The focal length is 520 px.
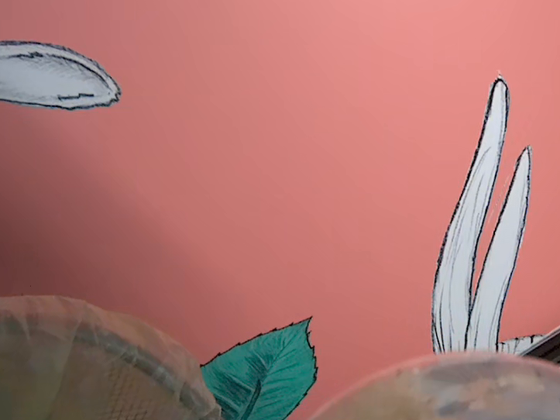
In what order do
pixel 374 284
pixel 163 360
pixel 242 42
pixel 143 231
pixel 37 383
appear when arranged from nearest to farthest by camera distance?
pixel 37 383, pixel 163 360, pixel 242 42, pixel 143 231, pixel 374 284

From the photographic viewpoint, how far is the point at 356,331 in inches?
24.43

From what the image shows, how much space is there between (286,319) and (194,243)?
14.0cm

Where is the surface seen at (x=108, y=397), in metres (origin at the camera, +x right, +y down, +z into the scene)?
(-0.069, 0.075, 0.268)

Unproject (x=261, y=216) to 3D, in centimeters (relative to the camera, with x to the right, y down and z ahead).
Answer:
(-1.1, 0.4, 49.7)

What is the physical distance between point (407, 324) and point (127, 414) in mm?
421

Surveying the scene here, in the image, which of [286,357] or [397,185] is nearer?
[397,185]

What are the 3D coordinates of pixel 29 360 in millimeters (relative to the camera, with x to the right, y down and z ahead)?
(-86, 51, 234)

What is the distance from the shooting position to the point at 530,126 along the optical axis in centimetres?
49.0

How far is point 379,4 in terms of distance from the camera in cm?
39.3

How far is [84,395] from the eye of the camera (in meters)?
0.261

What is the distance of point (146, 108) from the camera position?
417 mm

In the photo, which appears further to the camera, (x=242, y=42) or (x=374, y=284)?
(x=374, y=284)

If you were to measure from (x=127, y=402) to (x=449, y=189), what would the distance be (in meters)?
0.357

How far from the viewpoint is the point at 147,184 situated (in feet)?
1.494

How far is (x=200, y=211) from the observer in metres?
0.480

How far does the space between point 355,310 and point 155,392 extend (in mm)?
351

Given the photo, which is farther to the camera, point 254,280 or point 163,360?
point 254,280

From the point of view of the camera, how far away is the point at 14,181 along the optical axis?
435 millimetres

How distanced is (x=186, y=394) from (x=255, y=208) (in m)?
0.225

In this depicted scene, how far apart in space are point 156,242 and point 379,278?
22.7 cm

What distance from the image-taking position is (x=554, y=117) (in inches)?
19.20

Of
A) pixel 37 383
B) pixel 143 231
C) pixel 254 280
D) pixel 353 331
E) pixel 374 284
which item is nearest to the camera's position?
pixel 37 383
